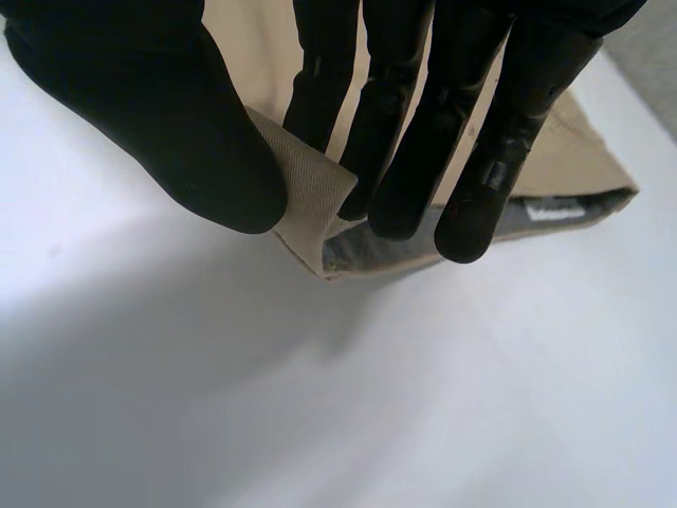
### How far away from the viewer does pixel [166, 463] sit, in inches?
5.7 in

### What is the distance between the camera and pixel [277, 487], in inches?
6.2 in

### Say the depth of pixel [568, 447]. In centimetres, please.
23.4 cm

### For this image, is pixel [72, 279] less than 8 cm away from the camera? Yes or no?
no

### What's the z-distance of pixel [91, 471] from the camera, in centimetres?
13.5 cm

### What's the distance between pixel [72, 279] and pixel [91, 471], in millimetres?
69 mm

